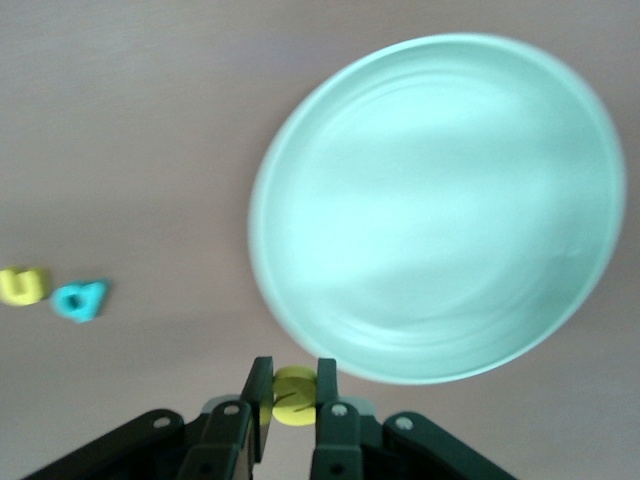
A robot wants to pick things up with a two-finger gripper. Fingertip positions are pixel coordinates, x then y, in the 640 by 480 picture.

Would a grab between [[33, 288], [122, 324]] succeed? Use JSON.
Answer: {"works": false, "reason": "blocked"}

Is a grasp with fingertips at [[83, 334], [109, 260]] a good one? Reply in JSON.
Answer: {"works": true}

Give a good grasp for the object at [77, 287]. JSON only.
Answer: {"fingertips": [[86, 263], [97, 329]]}

